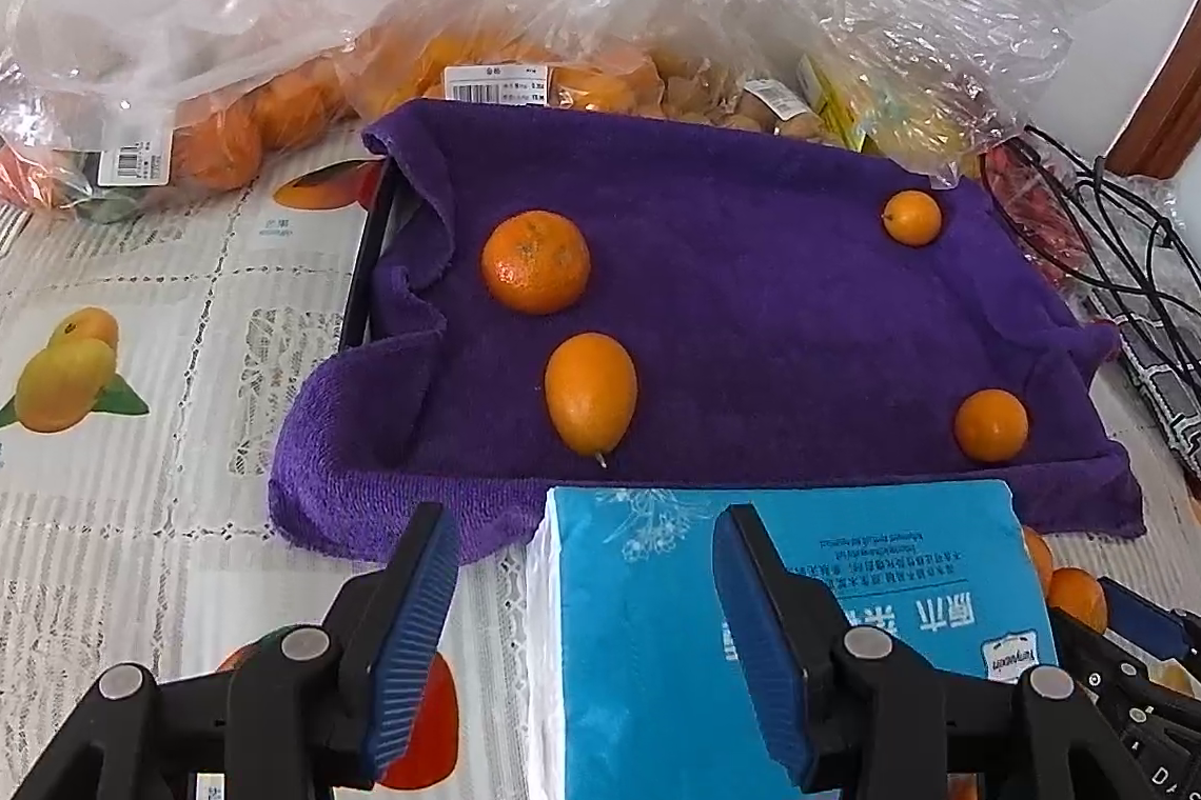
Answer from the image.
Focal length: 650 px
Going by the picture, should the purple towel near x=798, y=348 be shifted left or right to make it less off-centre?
left

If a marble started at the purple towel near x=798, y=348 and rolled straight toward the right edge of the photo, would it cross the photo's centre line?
no

